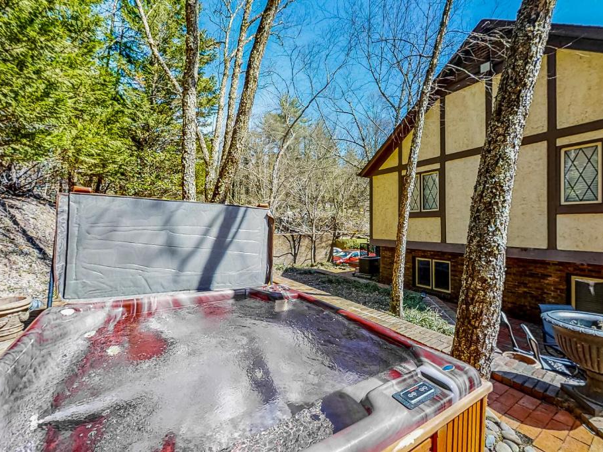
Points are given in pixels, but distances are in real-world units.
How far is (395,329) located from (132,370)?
3.22m

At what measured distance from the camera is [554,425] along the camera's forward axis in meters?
2.26

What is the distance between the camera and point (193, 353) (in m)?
2.60

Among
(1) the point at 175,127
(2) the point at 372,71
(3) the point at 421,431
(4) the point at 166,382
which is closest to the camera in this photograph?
(3) the point at 421,431

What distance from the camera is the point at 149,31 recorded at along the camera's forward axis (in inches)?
206

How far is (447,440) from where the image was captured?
136cm

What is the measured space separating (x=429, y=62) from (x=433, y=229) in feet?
13.3

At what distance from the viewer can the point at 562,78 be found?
5.21 metres

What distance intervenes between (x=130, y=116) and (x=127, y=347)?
794 cm

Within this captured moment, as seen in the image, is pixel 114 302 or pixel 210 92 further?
pixel 210 92

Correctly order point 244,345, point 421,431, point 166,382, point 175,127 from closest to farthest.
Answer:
point 421,431 < point 166,382 < point 244,345 < point 175,127

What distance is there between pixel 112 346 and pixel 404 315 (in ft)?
16.0

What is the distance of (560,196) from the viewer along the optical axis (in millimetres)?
5223

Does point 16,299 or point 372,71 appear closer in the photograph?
point 16,299

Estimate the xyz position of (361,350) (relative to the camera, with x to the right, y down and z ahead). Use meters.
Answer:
(0.54, 1.13, 2.42)

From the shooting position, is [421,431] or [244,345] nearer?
[421,431]

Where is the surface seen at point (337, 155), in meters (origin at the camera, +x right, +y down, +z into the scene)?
(1.57, -3.06, 11.67)

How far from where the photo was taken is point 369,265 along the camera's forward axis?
390 inches

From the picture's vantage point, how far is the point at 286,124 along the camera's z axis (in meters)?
10.6

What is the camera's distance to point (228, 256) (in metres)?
3.82

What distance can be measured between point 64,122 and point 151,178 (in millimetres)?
3199

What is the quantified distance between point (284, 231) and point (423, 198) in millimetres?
7794

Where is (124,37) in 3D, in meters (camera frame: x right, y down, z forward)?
(-6.23, -6.60, 9.13)
